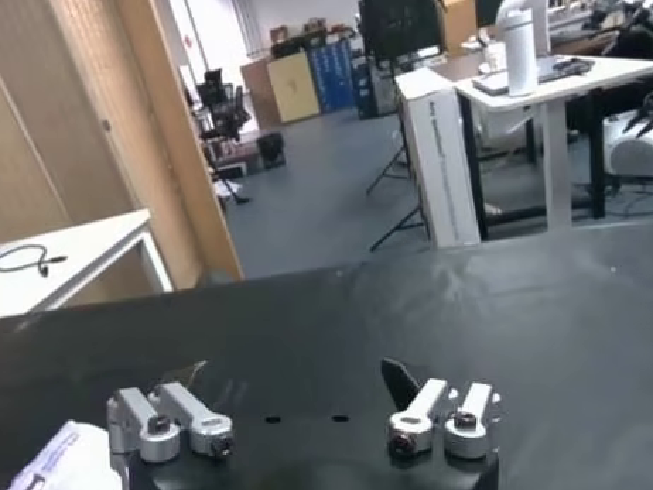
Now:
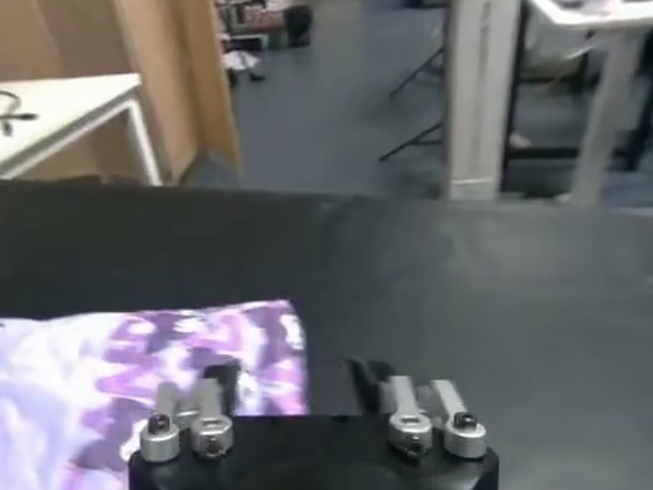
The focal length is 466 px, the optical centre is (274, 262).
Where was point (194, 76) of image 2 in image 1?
[189, 207]
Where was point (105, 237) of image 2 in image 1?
[158, 334]
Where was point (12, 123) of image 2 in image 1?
[47, 266]
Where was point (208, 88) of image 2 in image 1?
[203, 214]
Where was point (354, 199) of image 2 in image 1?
[361, 265]
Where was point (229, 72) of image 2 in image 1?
[219, 199]
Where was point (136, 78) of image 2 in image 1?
[147, 213]
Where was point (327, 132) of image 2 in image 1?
[316, 234]
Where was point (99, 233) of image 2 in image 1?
[152, 332]
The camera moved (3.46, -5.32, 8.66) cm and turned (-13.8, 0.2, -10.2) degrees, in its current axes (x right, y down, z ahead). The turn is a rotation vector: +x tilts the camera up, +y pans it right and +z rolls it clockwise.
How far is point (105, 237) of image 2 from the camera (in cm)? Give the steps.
Same point in image 1: (158, 334)
Lens distortion: small
With the camera's turn undone = (158, 334) rotated by (13.8, -0.2, 10.2) degrees = (156, 200)
Disparity in x = 156 - 105 = 51 px
Pixels from centre = 156 - 274 = -118 px
Depth = (focal length × move right - pixels from centre × move ahead) / disparity = (466 × 3.46 - (-118) × 8.66) / 51 = (1612.36 - (-1021.88)) / 51 = 2634.24 / 51 = 51.7 cm
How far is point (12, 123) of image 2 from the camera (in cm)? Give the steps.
Same point in image 1: (47, 266)
Lens distortion: small
With the camera's turn undone = (47, 266) rotated by (13.8, -0.2, 10.2) degrees = (49, 109)
Disparity in x = 49 - 12 = 37 px
Pixels from centre = 49 - 274 = -225 px
Depth = (focal length × move right - pixels from centre × move ahead) / disparity = (466 × 3.46 - (-225) × 8.66) / 37 = (1612.36 - (-1948.5)) / 37 = 3560.86 / 37 = 96.2 cm
